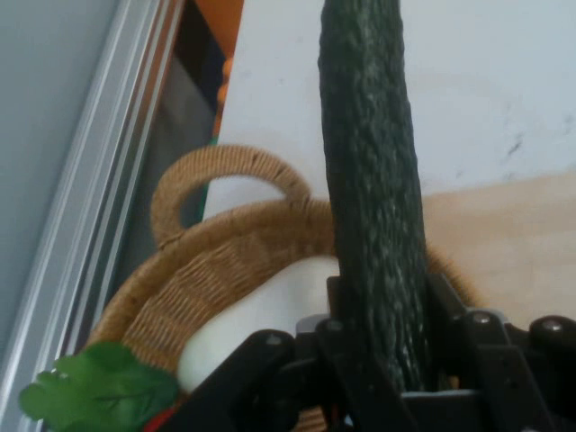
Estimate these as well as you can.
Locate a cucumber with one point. (373, 179)
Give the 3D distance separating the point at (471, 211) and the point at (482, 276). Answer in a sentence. Measured in 3D, the distance from the point at (471, 211) to the point at (482, 276) is 49 millimeters.
